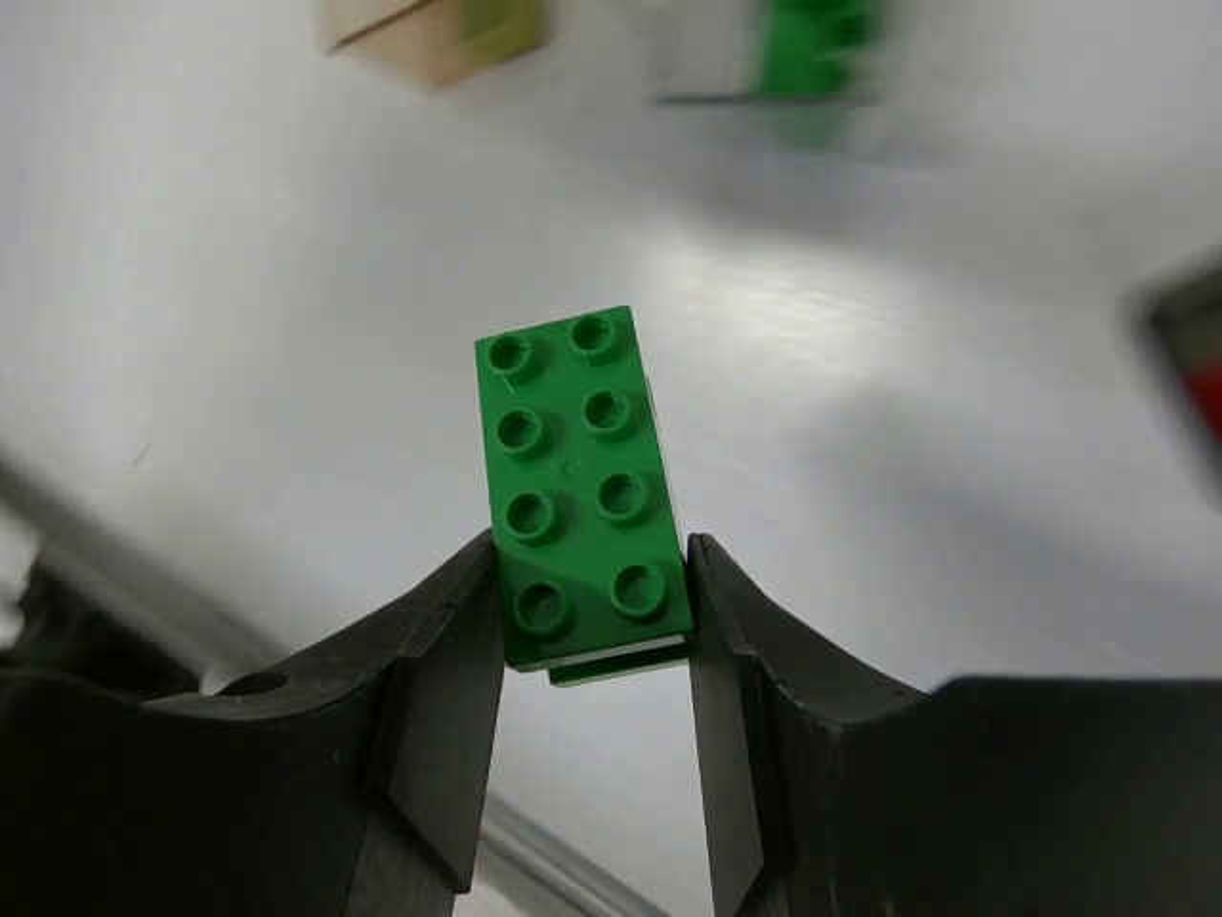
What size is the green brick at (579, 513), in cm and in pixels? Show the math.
Real size ≈ 7.0 cm
Edges: (549, 324), (605, 677)
Size in pixels = √((605 − 549)² + (677 − 324)²) = 357 px
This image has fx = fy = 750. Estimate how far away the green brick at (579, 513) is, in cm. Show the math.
Distance = focal length × real size / size in pixels = 750 × 7.0 / 357 = 14.7 cm
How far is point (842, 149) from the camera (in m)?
0.291
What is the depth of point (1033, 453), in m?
0.270
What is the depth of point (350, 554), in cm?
42.5
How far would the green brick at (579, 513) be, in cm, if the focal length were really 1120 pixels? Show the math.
Distance = focal length × real size / size in pixels = 1120 × 7.0 / 357 = 22.0 cm
